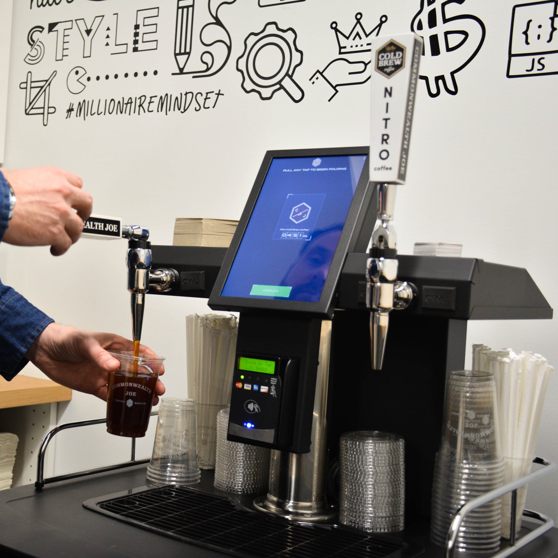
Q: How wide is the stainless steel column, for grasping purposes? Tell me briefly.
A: About 0.07 m, judging by the image.
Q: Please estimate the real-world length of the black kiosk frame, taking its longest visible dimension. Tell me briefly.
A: Maybe 0.36 m.
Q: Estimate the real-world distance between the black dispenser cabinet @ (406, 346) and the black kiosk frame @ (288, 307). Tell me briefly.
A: Roughly 0.19 m.
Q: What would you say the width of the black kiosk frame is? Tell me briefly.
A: Looks like 0.15 m.
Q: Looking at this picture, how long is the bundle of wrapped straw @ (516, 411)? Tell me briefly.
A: Best guess, 0.22 m.
